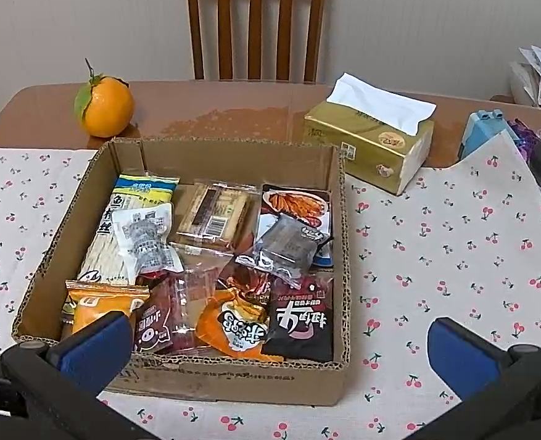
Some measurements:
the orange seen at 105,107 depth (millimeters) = 552
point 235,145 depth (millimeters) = 471
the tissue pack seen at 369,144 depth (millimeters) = 491
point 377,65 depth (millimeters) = 1310
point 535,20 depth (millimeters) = 1115
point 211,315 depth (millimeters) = 356
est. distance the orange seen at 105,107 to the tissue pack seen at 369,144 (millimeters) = 332
